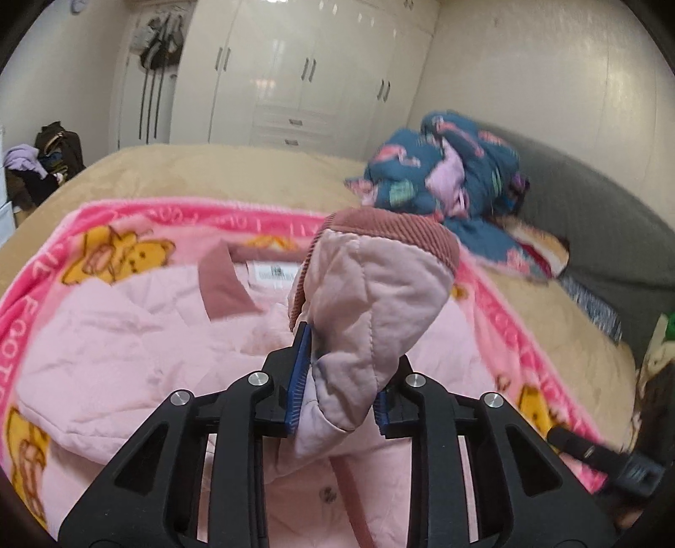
Along the viewing direction, how far away is the point at <434, 404> (cm)? Answer: I'd estimate 6.3 centimetres.
Estimate depth: the point at <202, 345>. [cm] Answer: 24.8 centimetres, roughly.
Looking at this photo, what's the depth of the point at <458, 285> (cm)? Answer: Looks like 54.4 centimetres.
What's the camera-distance offset of the point at <377, 125> beyond the point at <348, 273> (cm)? Answer: The point at <377, 125> is farther by 235.0 centimetres.
Which has the larger distance to the camera, the point at <183, 138> or the point at <176, 312>? Answer: The point at <183, 138> is the farther one.
how far apart the point at <434, 404> and the point at <458, 285>
[cm] Answer: About 54.1 centimetres apart.
Estimate the real-world distance between the point at <202, 345> and the point at <183, 138>. [cm] Answer: Roughly 242.5 centimetres in a straight line.
